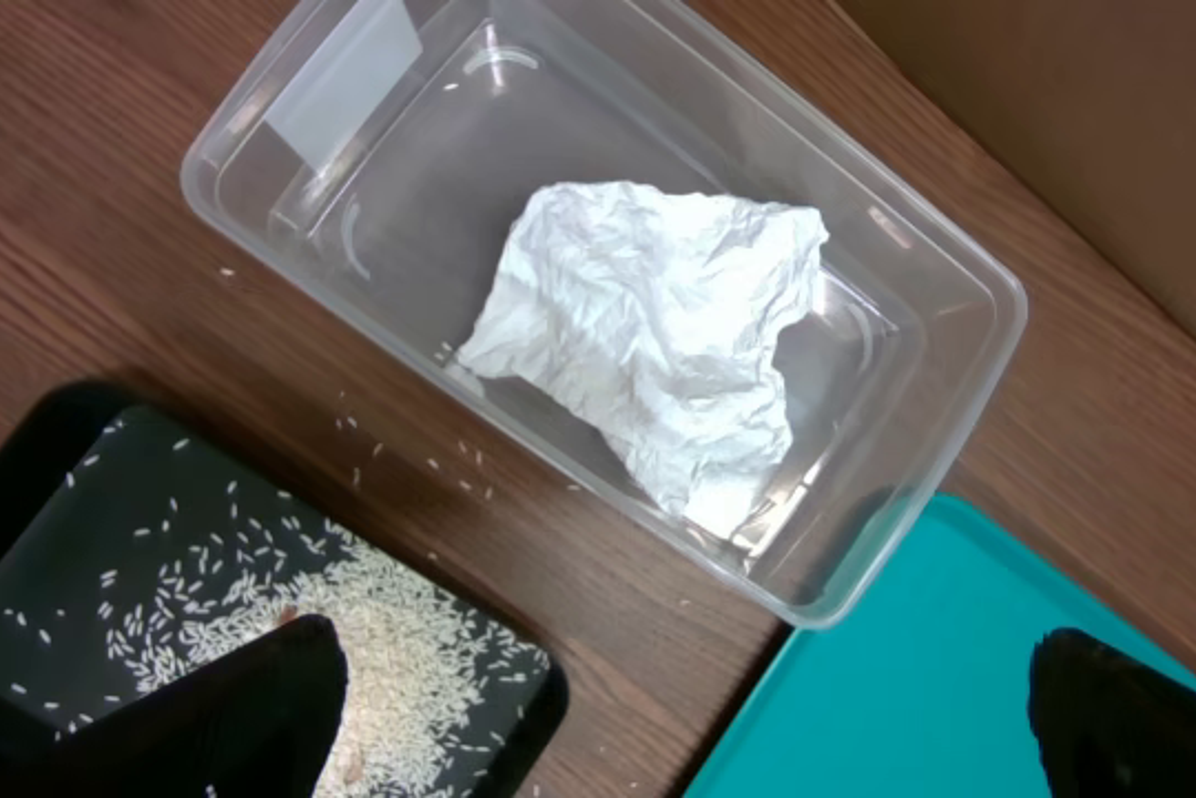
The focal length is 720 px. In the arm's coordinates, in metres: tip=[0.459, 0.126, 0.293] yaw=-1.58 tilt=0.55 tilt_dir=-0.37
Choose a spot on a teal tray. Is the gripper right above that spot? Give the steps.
Teal tray: pixel (882, 712)
Where the gripper would land: (573, 491)
Error right in the picture: about 0.178 m
Error up in the picture: about -0.128 m
Picture right, in the arm's axes = (cos(yaw), sin(yaw)) = (cos(-1.58), sin(-1.58)) = (-0.009, -1.000)
Picture up, in the arm's axes = (-sin(yaw), cos(yaw)) = (1.000, -0.009)
Move = error right * picture right + error up * picture up = 0.178 * (-0.009, -1.000) + (-0.128) * (1.000, -0.009) = (-0.130, -0.177) m
Target = tip + move = (0.459, 0.126) + (-0.130, -0.177) = (0.329, -0.051) m
Distance to move = sqrt((-0.130)^2 + (-0.177)^2) = 0.220 m
Lined up (within 0.02 m)? 0.220 >= 0.02, so no
